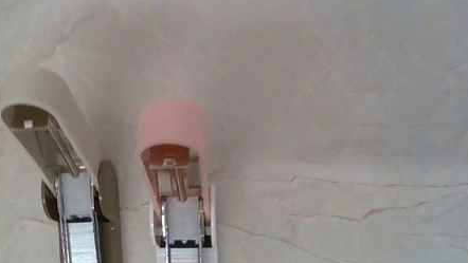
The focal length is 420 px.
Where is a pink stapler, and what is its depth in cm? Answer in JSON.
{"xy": [171, 138], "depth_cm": 12.5}
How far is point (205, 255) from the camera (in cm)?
18.1
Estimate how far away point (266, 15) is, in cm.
19.5
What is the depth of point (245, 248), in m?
0.188
